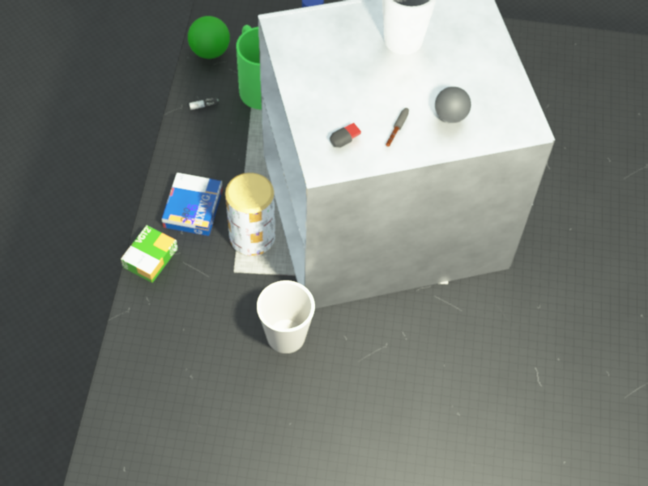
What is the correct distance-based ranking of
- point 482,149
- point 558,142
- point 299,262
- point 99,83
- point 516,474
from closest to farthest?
point 482,149
point 516,474
point 299,262
point 558,142
point 99,83

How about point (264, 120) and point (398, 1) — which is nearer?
point (398, 1)

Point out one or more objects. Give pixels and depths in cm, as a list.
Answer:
- plug (344, 135): 129.3 cm
- can (251, 214): 147.8 cm

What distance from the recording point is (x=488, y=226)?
145.5cm

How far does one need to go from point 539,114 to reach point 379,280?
1.086ft

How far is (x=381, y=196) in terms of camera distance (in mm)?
1325

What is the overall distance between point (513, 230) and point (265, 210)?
337 millimetres

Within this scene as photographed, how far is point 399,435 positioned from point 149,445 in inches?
12.93

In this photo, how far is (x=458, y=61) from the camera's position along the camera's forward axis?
1375 millimetres

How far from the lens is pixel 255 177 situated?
1.50m

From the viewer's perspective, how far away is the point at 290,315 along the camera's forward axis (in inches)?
59.59

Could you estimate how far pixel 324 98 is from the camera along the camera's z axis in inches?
52.74

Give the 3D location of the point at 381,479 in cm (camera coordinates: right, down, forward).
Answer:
(7.5, 30.6, 141.2)

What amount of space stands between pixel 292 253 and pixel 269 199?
0.398 ft

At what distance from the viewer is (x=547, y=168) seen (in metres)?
1.67

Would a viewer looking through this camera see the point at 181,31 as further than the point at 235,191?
Yes

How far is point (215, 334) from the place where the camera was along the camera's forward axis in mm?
1513

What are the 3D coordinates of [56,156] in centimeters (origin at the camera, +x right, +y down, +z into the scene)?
(-60.9, -19.6, 249.0)
